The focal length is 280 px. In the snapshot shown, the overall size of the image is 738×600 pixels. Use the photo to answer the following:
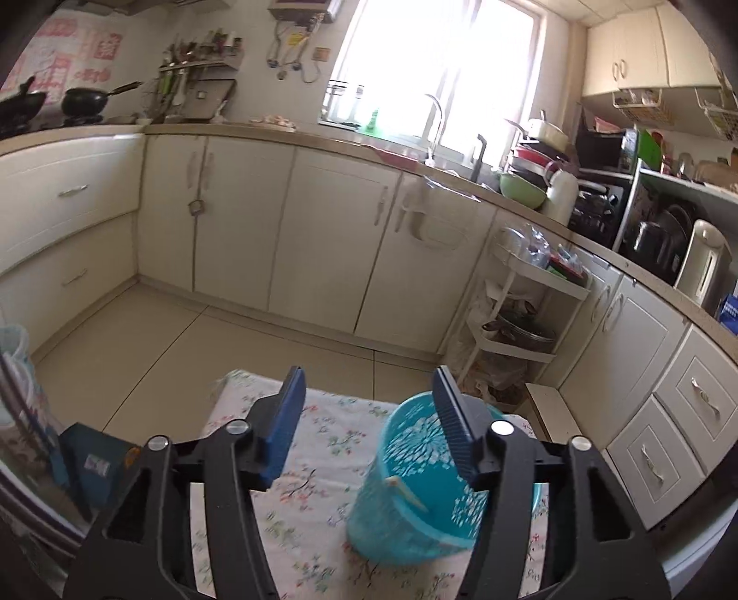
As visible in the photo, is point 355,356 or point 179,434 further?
point 355,356

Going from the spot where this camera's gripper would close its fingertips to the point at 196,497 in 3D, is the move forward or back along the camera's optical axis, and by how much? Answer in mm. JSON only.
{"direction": "forward", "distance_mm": 61}

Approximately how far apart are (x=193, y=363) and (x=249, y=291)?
377 millimetres

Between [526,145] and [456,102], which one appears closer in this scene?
[526,145]

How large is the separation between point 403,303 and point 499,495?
1.04 m

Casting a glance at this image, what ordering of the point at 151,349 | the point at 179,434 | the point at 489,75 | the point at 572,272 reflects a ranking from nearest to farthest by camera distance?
the point at 179,434
the point at 572,272
the point at 151,349
the point at 489,75

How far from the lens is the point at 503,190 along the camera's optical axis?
101.2 centimetres

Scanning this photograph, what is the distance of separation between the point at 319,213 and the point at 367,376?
25.10 inches

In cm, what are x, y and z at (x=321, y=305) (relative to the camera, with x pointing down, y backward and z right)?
(2.1, -110.7, -18.1)

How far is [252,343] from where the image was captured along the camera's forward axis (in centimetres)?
104.6

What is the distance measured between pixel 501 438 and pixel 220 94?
171.4 centimetres

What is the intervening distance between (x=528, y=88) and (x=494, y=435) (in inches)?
75.55

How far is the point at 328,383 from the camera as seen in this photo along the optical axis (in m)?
0.99

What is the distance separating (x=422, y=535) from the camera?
11.5 cm

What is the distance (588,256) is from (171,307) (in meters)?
1.72

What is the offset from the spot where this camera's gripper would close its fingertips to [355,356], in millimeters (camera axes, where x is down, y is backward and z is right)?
(200, -1032, -49)

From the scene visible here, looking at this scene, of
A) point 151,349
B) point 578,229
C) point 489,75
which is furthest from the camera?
point 489,75

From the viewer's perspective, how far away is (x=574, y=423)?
68.0cm

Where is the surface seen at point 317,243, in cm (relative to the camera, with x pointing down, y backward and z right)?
(-20.3, -99.1, -17.8)

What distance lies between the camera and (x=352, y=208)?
935 millimetres

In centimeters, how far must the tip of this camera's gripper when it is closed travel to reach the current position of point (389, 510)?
9.1

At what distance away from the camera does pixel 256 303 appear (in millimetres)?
1111

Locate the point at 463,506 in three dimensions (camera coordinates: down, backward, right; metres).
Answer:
(0.202, -0.213, 0.094)

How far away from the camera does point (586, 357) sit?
2.428 ft

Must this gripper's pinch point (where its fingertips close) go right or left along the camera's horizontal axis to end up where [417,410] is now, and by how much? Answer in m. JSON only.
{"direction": "right", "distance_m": 0.040}

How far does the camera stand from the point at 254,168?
0.87 metres

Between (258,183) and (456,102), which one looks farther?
(456,102)
